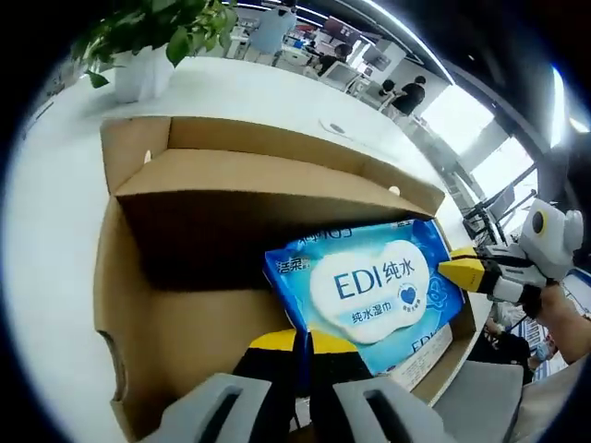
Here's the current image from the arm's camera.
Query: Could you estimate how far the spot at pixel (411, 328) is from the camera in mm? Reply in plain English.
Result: Looks like 127 millimeters.
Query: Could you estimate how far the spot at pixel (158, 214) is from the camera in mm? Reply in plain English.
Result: Looks like 80 millimeters.
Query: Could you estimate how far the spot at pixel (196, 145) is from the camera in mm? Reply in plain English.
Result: Looks like 178 millimeters.
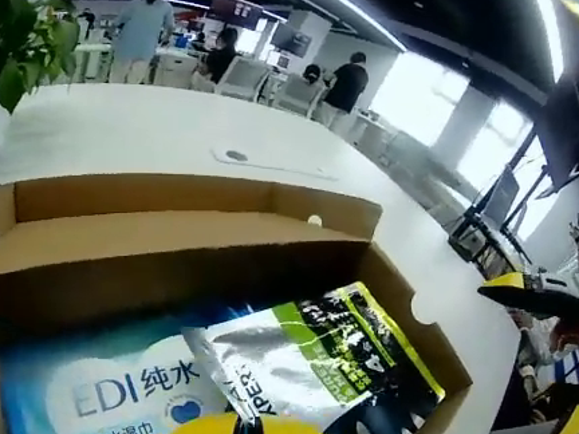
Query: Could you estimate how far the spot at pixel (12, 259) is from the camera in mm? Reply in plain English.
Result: Looks like 90 millimeters.
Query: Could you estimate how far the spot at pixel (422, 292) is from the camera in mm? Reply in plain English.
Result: Looks like 418 millimeters.
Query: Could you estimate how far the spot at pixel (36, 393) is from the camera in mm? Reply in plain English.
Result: Looks like 78 millimeters.
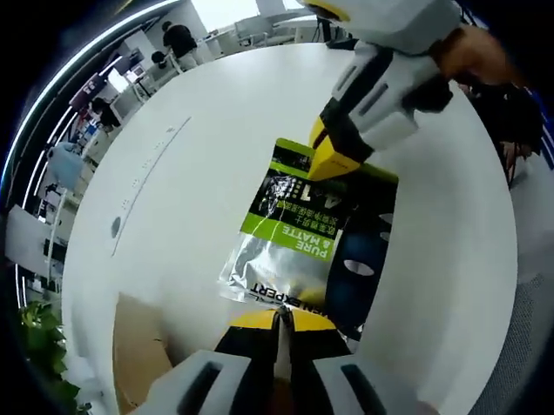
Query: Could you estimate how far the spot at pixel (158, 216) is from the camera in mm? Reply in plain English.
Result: Looks like 203 millimeters.
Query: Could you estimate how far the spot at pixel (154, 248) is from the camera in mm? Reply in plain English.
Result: Looks like 184 millimeters.
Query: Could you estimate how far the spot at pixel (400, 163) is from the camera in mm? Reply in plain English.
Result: Looks like 152 millimeters.
